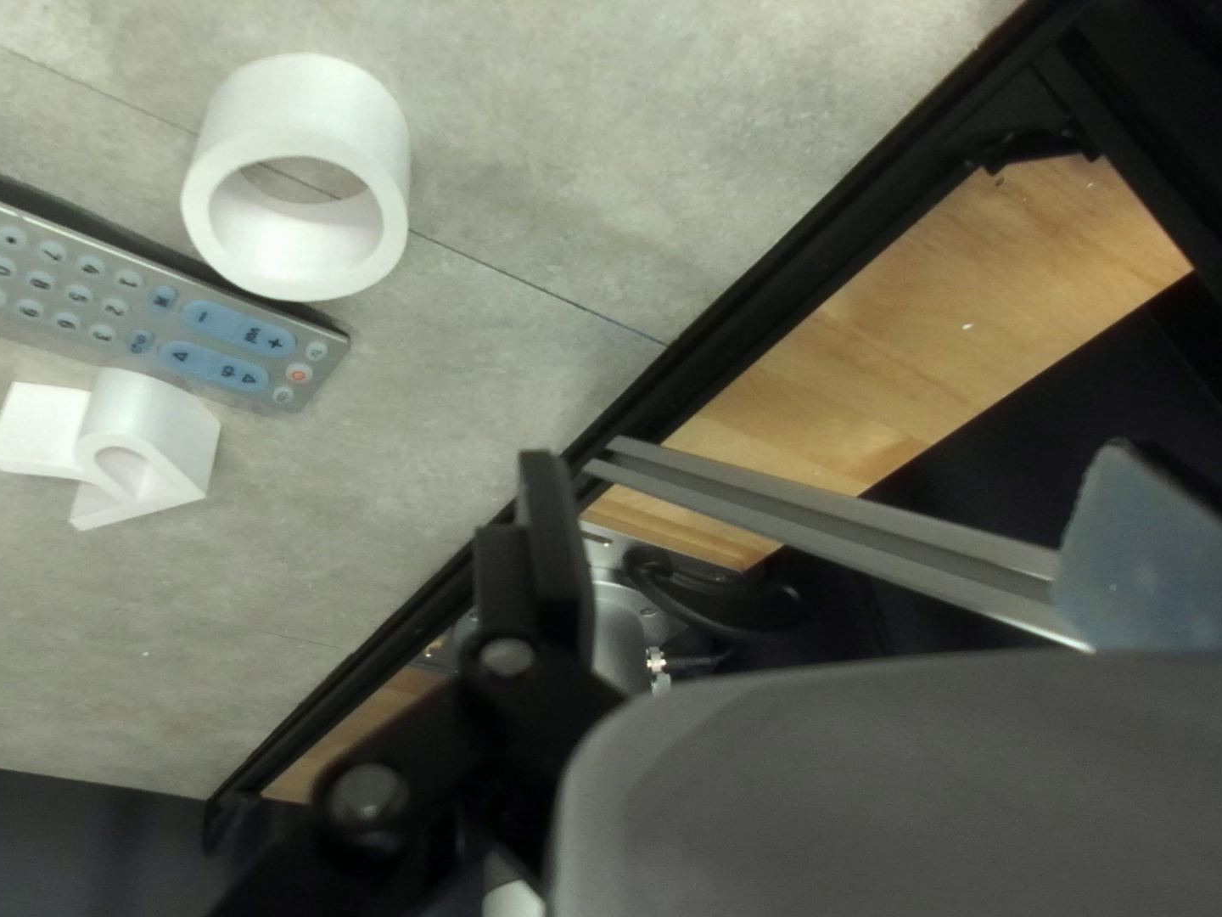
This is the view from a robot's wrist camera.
how wide would u say the white roll is
a. 10.2 centimeters b. 6.2 centimeters
Answer:
b.
Quick one: depth of the metal rail?
a. 13.1 centimeters b. 28.0 centimeters c. 6.1 centimeters d. 2.8 centimeters
Answer:
b.
